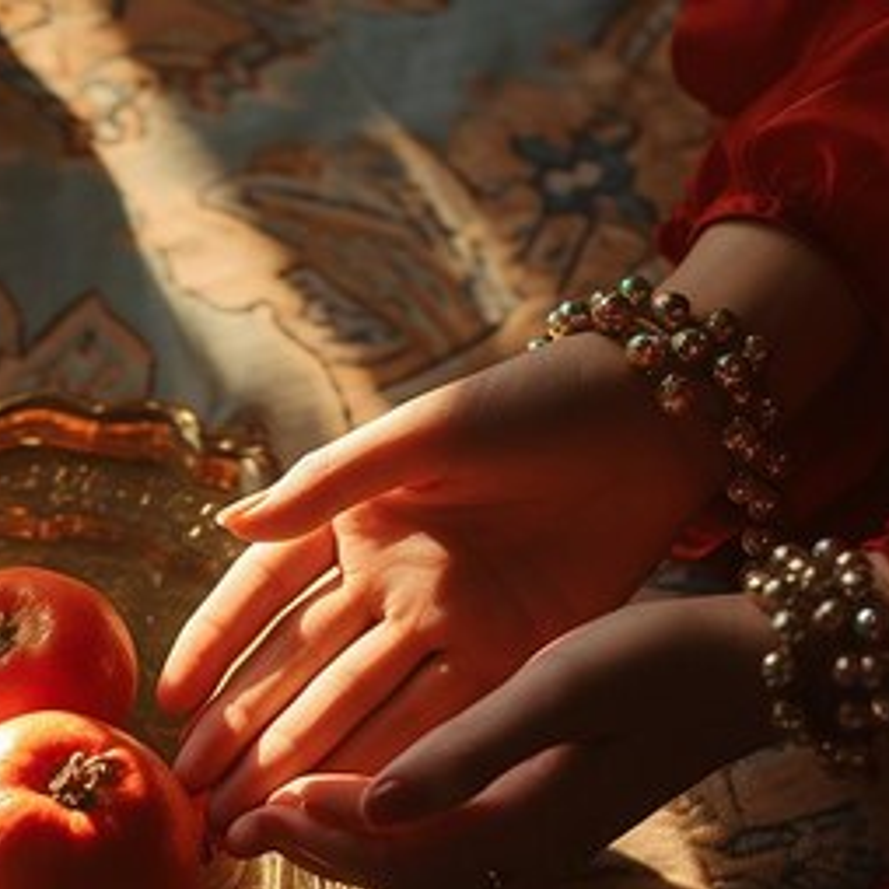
the beaded bracelet at (x=677, y=372) size along longest axis (centimetres):
7
the beaded bracelet at (x=677, y=372) depth estimate (centimetres):
85
